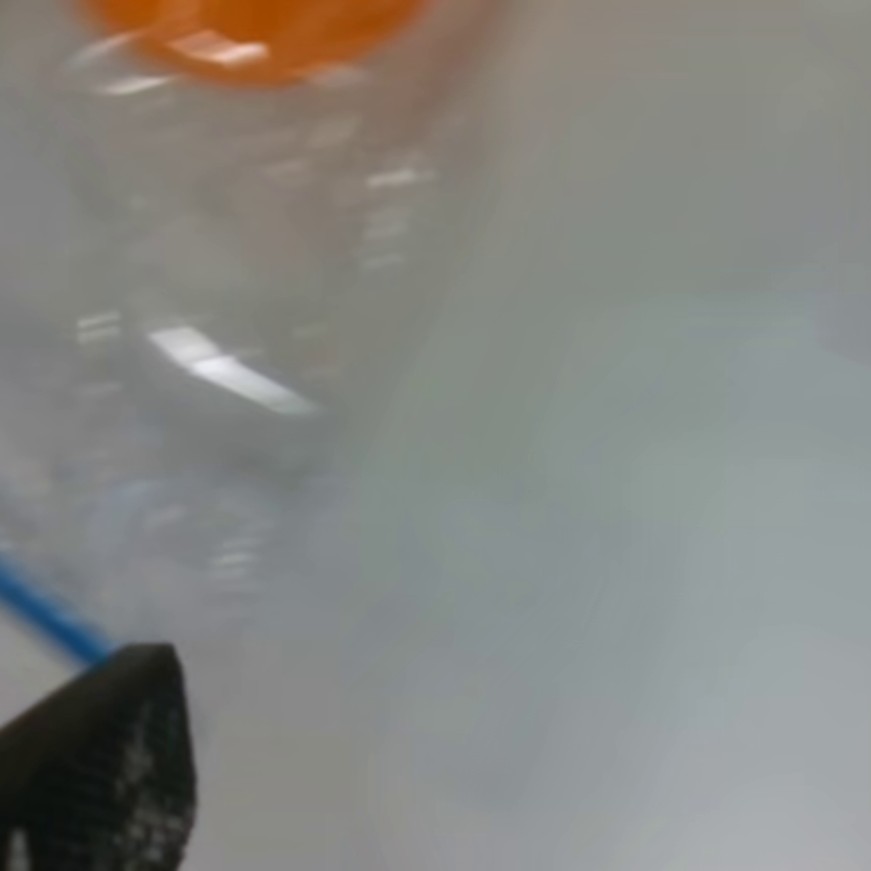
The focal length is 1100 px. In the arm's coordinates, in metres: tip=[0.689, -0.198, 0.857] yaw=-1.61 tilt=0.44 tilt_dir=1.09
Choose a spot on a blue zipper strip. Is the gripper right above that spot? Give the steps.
Blue zipper strip: pixel (44, 612)
Spot straight below the gripper: (790, 476)
Error right in the picture ≈ -0.198 m
Error up in the picture ≈ -0.058 m
Picture right, in the arm's axes = (cos(yaw), sin(yaw)) = (cos(-1.61), sin(-1.61)) = (-0.039, -0.999)
Picture up, in the arm's axes = (-sin(yaw), cos(yaw)) = (0.999, -0.039)
Move = error right × picture right + error up × picture up = -0.198 × (-0.039, -0.999) + (-0.058) × (0.999, -0.039) = (-0.050, 0.200) m
Target = tip + move = (0.689, -0.198) + (-0.050, 0.200) = (0.639, 0.002) m
Distance to move = √((-0.050)² + 0.200²) = 0.206 m
Lined up (within 0.02 m)? 0.206 ≥ 0.02, so no
